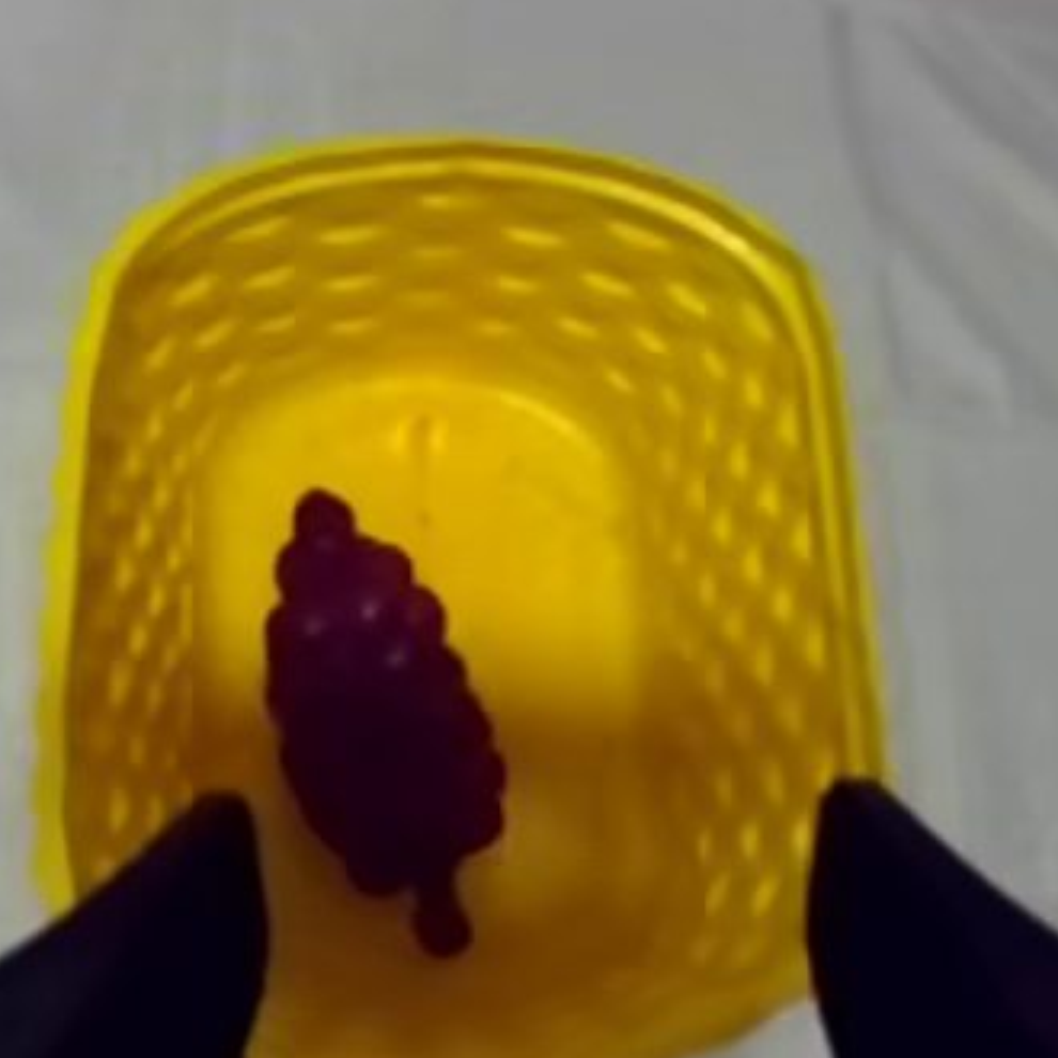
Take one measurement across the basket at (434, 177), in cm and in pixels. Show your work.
True size ≈ 18.1 cm
Edge pixels: (40, 621), (870, 621)
Size in pixels = 870 − 40 = 830 px
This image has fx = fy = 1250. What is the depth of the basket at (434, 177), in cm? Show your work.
Depth = focal length × true size / size in pixels = 1250 × 18.1 / 830 = 27.3 cm
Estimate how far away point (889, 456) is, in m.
0.405
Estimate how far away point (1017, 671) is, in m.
0.390
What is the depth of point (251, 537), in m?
0.354
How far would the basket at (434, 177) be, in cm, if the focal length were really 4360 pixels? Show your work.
Depth = focal length × true size / size in pixels = 4360 × 18.1 / 830 = 95.1 cm
